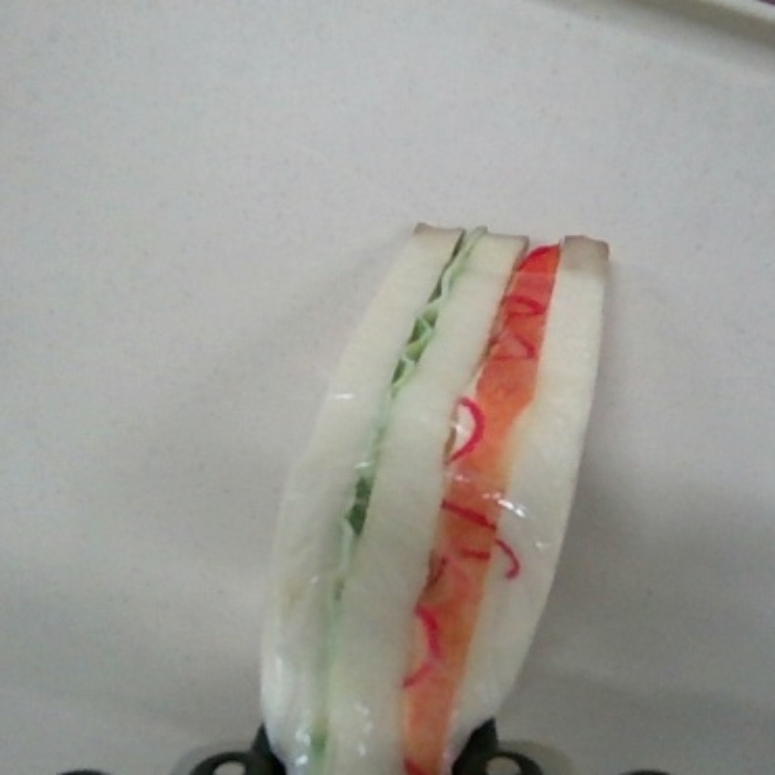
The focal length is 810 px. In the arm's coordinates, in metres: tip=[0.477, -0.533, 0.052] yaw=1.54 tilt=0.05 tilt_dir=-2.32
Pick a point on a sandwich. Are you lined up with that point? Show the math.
Sandwich: pixel (434, 561)
Where the gripper would land: (391, 704)
Error right in the image ≈ 0.011 m
Error up in the image ≈ 0.039 m
Image right, in the arm's axes = (cos(yaw), sin(yaw)) = (cos(1.54), sin(1.54)) = (0.031, 1.000)
Image up, in the arm's axes = (-sin(yaw), cos(yaw)) = (-1.000, 0.031)
Move = error right · image right + error up · image up = 0.011 · (0.031, 1.000) + 0.039 · (-1.000, 0.031) = (-0.039, 0.012) m
New position = tip + move = (0.477, -0.533) + (-0.039, 0.012) = (0.438, -0.521) m
Distance to move = √((-0.039)² + 0.012²) = 0.041 m
Lined up (within 0.02 m)? 0.041 ≥ 0.02, so no
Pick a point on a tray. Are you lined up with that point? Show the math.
Tray: pixel (51, 351)
Where the gripper would land: (391, 704)
Error right in the image ≈ -0.090 m
Error up in the image ≈ 0.071 m
Image right, in the arm's axes = (cos(yaw), sin(yaw)) = (cos(1.54), sin(1.54)) = (0.031, 1.000)
Image up, in the arm's axes = (-sin(yaw), cos(yaw)) = (-1.000, 0.031)
Move = error right · image right + error up · image up = -0.090 · (0.031, 1.000) + 0.071 · (-1.000, 0.031) = (-0.074, -0.088) m
New position = tip + move = (0.477, -0.533) + (-0.074, -0.088) = (0.403, -0.621) m
Distance to move = √((-0.074)² + (-0.088)²) = 0.115 m
Lined up (within 0.02 m)? 0.115 ≥ 0.02, so no
